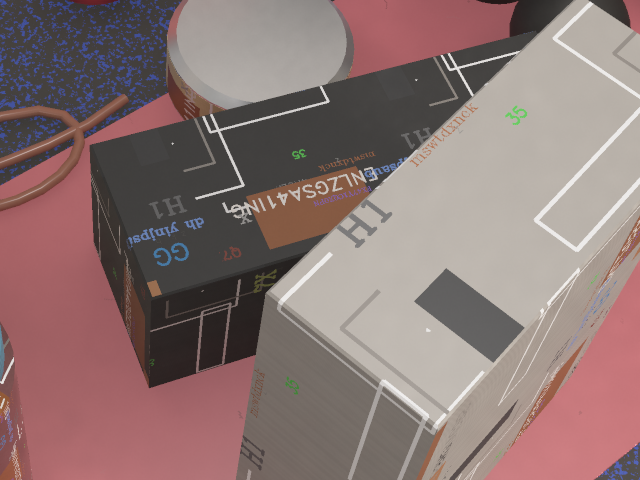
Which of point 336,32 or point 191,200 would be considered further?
point 336,32

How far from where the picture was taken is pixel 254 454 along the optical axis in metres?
0.46

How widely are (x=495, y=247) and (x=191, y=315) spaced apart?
17.1cm

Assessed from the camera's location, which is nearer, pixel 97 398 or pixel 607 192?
pixel 607 192

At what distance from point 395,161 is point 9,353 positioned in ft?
0.61

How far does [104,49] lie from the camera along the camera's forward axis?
66.2cm

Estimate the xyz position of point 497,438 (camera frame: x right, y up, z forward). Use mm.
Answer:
(64, -71, 501)

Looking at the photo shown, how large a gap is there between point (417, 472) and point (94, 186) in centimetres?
22.5

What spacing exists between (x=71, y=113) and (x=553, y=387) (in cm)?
25.2

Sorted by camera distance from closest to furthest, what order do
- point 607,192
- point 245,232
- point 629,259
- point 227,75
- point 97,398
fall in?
point 607,192 < point 629,259 < point 245,232 < point 97,398 < point 227,75

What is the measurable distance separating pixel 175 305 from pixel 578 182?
0.17 metres

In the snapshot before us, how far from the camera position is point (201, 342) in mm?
551

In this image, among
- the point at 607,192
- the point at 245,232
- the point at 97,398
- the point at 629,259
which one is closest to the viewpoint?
the point at 607,192

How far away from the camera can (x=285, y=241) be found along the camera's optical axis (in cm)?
52.5

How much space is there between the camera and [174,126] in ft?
1.80

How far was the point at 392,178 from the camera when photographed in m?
0.40

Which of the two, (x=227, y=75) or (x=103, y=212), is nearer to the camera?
(x=103, y=212)

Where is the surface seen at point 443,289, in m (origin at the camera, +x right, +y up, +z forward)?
(0.034, -0.014, 0.381)

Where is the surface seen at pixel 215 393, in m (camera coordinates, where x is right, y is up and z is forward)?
(-0.043, -0.063, 0.570)

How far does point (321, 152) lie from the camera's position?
1.803ft

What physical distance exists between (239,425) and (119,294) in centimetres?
7.3

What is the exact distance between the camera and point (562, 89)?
16.70 inches

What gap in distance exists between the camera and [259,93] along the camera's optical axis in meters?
0.61
